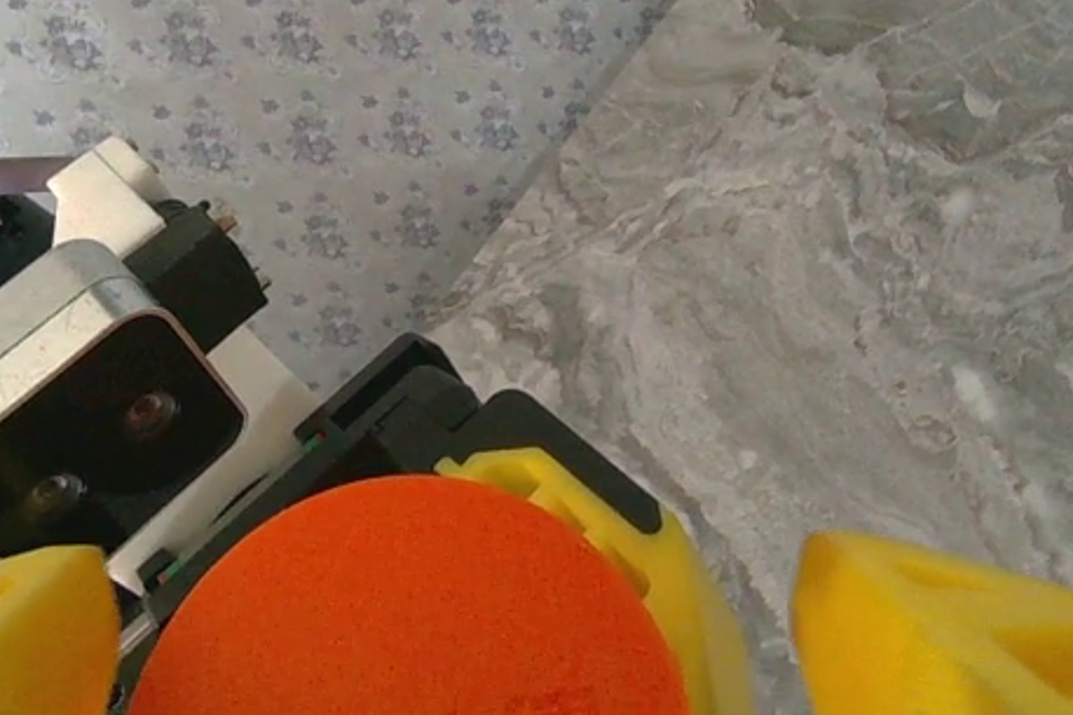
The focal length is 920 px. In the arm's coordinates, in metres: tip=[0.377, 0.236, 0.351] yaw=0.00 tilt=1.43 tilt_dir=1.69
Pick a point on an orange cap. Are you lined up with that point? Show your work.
Orange cap: pixel (411, 634)
Spot straight below the gripper: (453, 582)
Gap right in the picture ~ 0.005 m (measured in the arm's xy plane; from this camera angle, the point appears left of the landing spot)
Gap up in the picture ~ -0.012 m
Picture right, in the arm's axes = (cos(yaw), sin(yaw)) = (cos(0.00), sin(0.00)) = (1.000, 0.000)
Picture up, in the arm's axes = (-sin(yaw), cos(yaw)) = (0.000, 1.000)
Move = gap right * picture right + gap up * picture up = 0.005 * (1.000, 0.000) + (-0.012) * (0.000, 1.000) = (0.005, -0.012) m
New position = tip + move = (0.377, 0.236) + (0.005, -0.012) = (0.382, 0.224) m
Distance to move = sqrt(0.005**2 + (-0.012)**2) = 0.013 m
Lined up (within 0.02 m)? 0.013 < 0.02, so yes
